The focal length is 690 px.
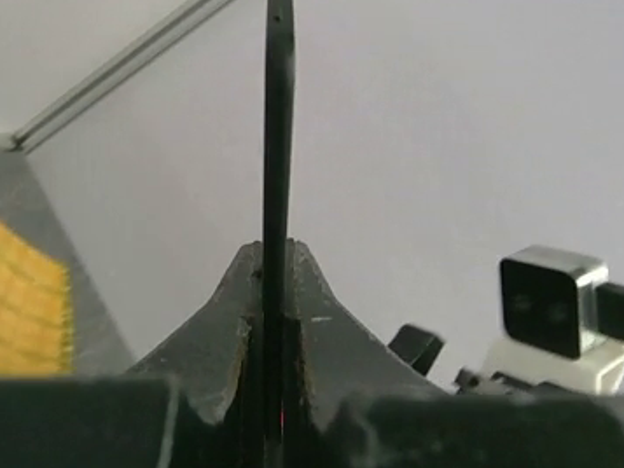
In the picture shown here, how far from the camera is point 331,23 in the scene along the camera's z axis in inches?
33.29

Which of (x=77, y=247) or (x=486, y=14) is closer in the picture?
(x=486, y=14)

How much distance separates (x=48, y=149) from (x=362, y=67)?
0.46m

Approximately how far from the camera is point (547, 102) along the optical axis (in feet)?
2.61

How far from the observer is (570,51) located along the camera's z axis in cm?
78.5

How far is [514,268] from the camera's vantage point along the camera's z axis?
0.32m

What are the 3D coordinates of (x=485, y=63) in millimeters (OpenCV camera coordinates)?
(205, -203, 809)

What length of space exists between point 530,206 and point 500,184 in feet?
0.14

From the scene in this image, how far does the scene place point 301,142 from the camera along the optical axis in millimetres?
869

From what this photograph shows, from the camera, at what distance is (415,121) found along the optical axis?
2.737ft

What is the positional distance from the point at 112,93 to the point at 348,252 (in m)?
0.39

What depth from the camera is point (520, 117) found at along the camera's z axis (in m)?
0.81

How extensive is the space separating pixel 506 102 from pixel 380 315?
299 millimetres

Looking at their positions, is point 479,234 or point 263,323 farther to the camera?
point 479,234

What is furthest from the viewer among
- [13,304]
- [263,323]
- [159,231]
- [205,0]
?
[159,231]

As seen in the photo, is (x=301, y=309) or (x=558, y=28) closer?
(x=301, y=309)

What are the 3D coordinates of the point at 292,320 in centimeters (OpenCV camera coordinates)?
(-0.3, 1.3, 10.2)

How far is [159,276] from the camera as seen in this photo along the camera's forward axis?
926 mm

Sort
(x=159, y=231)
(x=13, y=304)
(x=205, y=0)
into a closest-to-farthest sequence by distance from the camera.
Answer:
(x=13, y=304) → (x=205, y=0) → (x=159, y=231)

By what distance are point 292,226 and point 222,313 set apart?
0.78 metres

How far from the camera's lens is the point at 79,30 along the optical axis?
0.77 metres

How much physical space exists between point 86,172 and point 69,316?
0.817 feet

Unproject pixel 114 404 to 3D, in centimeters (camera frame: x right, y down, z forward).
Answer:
(-1.0, 0.8, 3.4)
